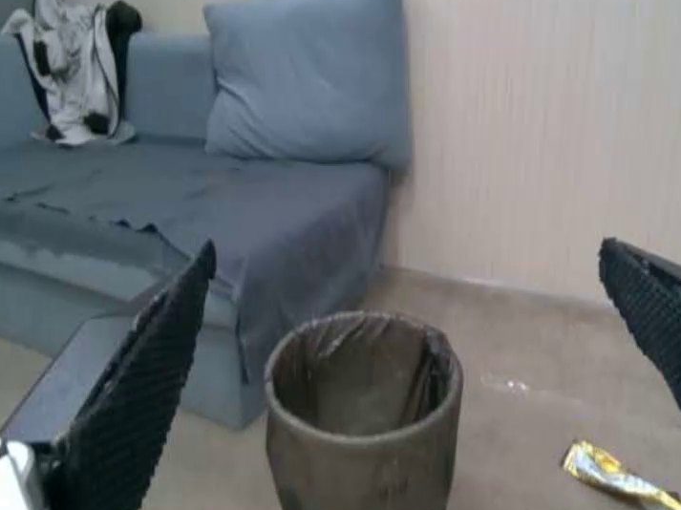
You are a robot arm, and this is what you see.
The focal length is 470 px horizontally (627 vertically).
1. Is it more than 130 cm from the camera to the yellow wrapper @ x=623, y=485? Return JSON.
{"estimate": false}
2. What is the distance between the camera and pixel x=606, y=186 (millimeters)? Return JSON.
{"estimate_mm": 1291}
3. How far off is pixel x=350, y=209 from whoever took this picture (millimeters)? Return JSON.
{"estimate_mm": 1168}
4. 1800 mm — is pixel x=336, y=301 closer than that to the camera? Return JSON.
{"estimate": true}
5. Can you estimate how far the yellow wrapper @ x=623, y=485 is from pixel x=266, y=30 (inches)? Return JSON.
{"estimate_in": 49.7}
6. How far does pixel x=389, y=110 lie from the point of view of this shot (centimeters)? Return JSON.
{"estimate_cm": 137.9}
